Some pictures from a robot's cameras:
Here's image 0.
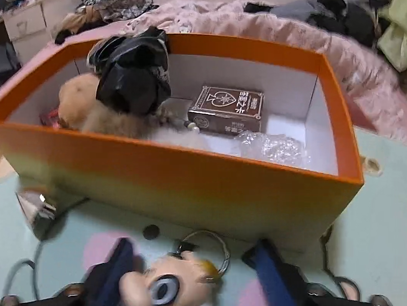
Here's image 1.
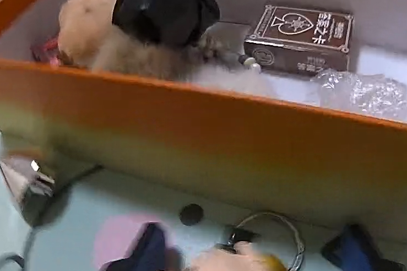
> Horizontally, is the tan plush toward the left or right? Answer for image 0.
Left.
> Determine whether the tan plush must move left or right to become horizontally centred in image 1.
Right.
